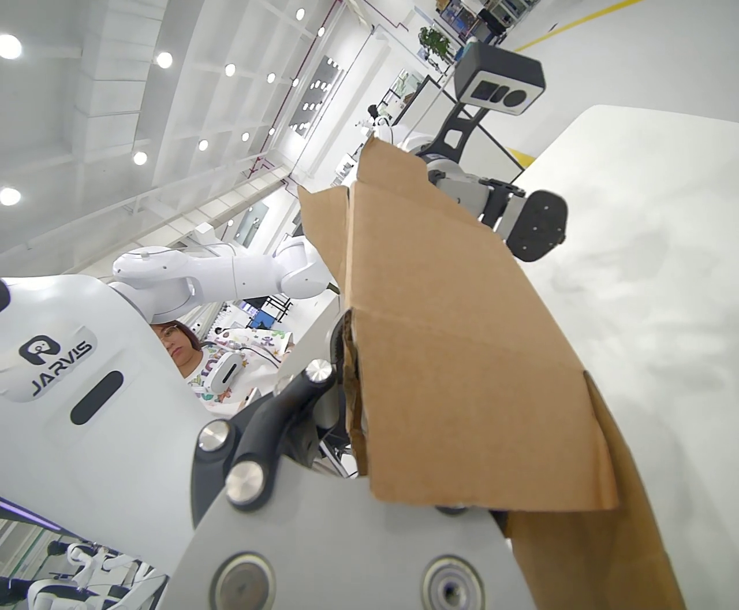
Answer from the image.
Is the spot at pixel (298, 245) in front of the carton at pixel (450, 347), as seen from the camera?
no
Which of the spot at pixel (248, 439) or the spot at pixel (93, 90) is the shorter distance from the camera?
the spot at pixel (248, 439)
Please identify which of the spot at pixel (100, 16) and the spot at pixel (219, 190) is nearest the camera.
the spot at pixel (100, 16)
Need depth of the spot at pixel (402, 553) from the camera. Answer in cm.
about 4.6 centimeters
distance from camera to the spot at pixel (212, 373)? Answer in cm.
about 89.3 centimeters
